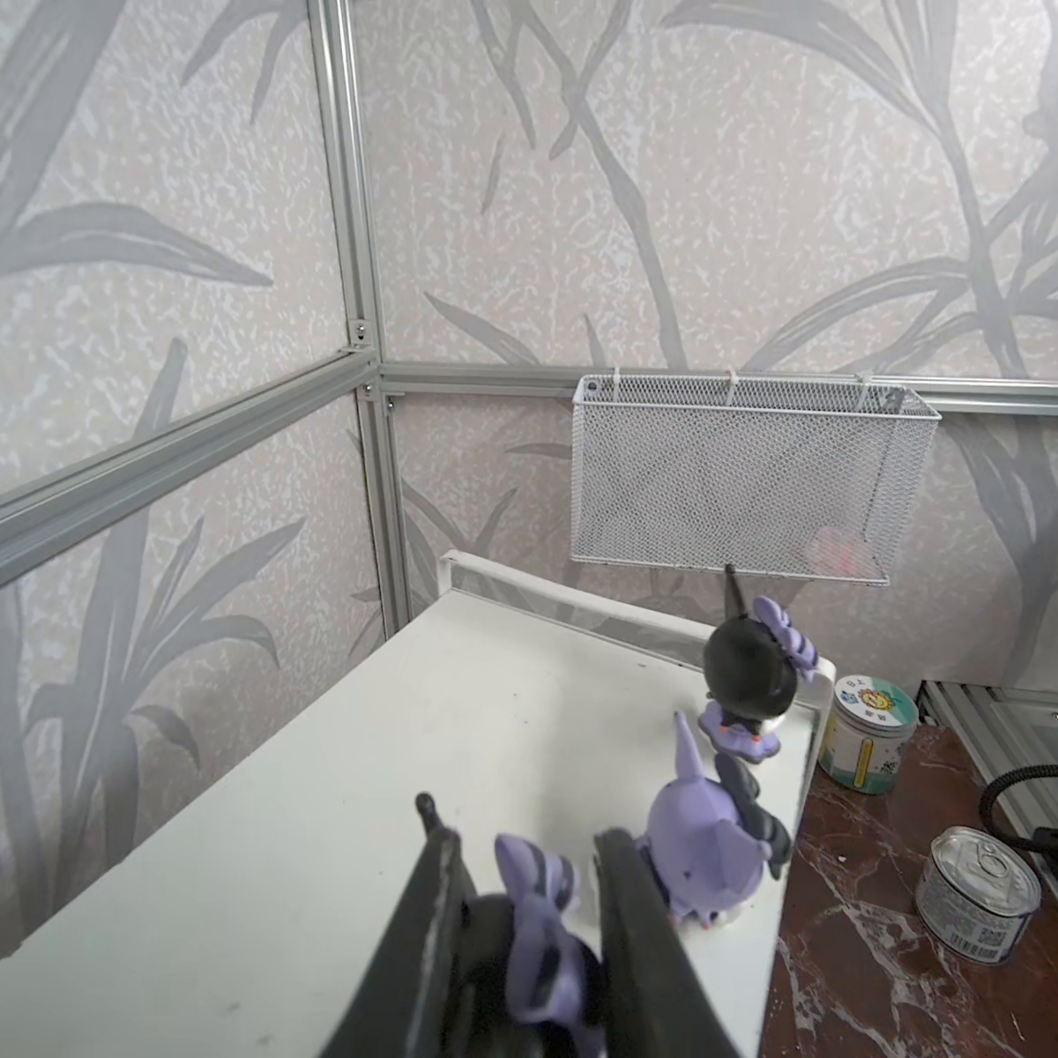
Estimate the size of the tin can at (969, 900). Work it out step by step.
True span ~ 9.4 cm
Endpoints: (944, 943), (1004, 844)
Span in the image = sqrt((1004 - 944)**2 + (943 - 844)**2) = 116 px
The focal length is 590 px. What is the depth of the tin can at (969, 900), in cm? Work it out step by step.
Depth = focal length * true span / span in the image = 590 * 9.4 / 116 = 47.8 cm
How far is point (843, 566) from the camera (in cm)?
63.9
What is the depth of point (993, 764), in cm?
66.7
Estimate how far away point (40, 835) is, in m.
0.371
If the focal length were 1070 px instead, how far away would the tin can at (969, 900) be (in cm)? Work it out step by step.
Depth = focal length * true span / span in the image = 1070 * 9.4 / 116 = 86.7 cm
